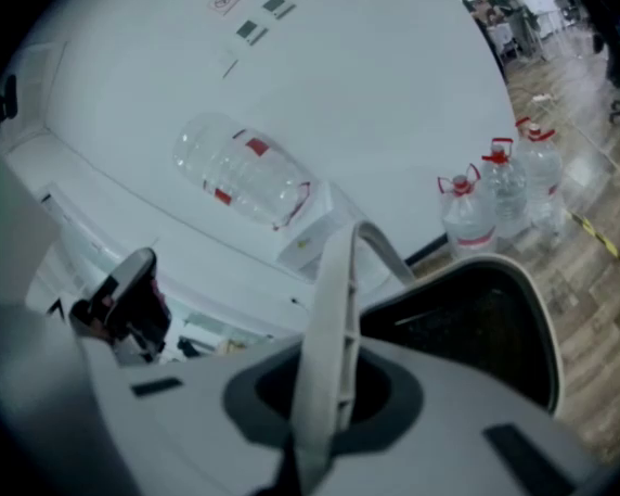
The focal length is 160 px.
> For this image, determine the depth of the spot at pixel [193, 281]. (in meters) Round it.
0.91 meters
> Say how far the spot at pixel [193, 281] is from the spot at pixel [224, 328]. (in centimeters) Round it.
68 centimeters
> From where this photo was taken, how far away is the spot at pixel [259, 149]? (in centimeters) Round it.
44 centimeters
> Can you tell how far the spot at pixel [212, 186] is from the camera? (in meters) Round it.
0.45 meters
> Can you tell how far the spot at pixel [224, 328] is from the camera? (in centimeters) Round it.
133 centimeters
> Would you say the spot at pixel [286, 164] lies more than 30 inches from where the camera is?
nope
